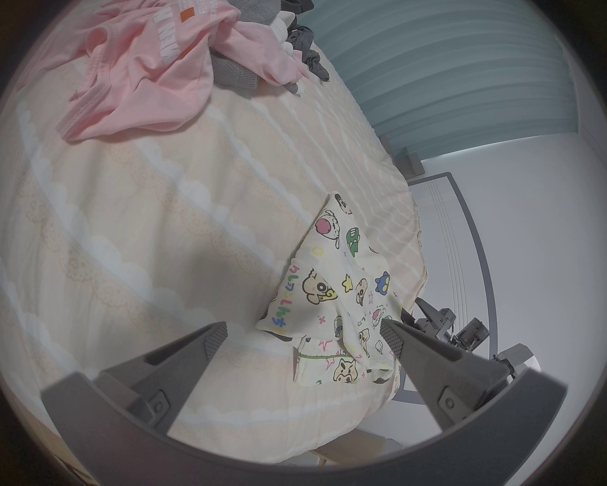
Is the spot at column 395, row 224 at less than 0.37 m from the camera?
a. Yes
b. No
b
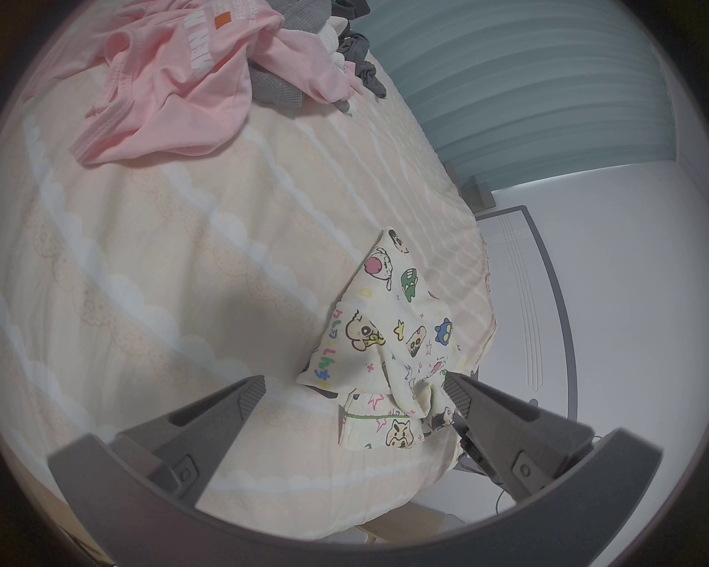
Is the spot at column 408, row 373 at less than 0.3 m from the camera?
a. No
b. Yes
b
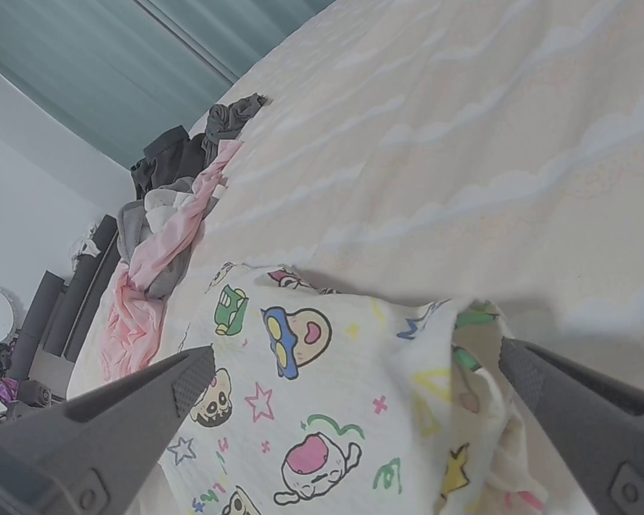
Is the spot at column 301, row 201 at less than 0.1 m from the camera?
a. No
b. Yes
a
